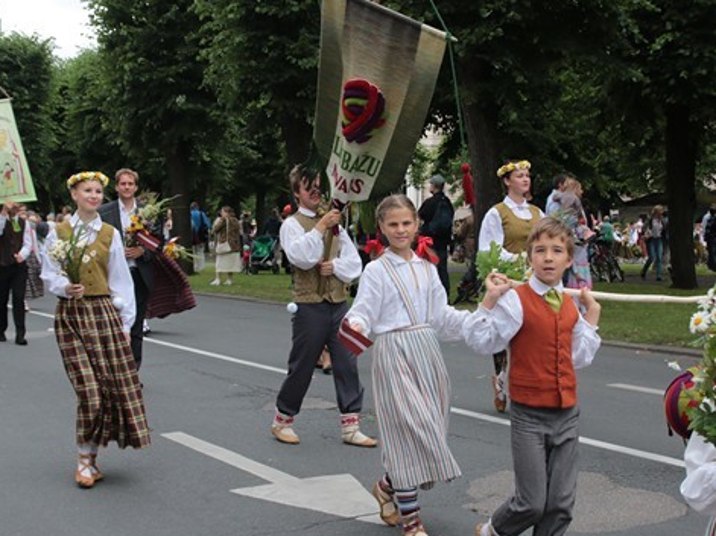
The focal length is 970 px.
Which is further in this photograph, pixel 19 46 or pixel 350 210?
pixel 19 46

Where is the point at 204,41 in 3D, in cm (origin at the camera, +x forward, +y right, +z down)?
(2650, -423, -624)

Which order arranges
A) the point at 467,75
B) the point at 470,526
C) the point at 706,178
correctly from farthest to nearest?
the point at 706,178
the point at 467,75
the point at 470,526

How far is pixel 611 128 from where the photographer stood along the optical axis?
23.1 m

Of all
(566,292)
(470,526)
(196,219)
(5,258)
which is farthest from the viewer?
(196,219)

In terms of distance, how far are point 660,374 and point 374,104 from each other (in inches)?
218

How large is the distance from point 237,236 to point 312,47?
589 centimetres

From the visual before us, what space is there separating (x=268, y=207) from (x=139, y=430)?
58715 millimetres

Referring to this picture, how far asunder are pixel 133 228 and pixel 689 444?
647cm

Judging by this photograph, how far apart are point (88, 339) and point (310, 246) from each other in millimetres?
1614

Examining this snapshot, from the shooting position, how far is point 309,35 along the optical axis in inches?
875

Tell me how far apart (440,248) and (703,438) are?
546 inches

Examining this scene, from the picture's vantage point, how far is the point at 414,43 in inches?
237

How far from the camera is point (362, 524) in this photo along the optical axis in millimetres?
5371

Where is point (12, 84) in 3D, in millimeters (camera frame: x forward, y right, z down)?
(45001, -16236, -8653)

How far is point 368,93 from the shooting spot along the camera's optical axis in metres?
6.12

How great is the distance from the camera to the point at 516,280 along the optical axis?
15.1 feet

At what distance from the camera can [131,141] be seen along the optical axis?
3057 cm

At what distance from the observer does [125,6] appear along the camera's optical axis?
2863 cm

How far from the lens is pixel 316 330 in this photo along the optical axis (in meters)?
7.27

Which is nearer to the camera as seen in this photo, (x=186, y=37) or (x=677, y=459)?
(x=677, y=459)

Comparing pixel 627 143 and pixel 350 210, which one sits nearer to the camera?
pixel 350 210

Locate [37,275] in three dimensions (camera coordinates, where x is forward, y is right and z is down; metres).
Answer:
(22.17, -7.40, 0.18)
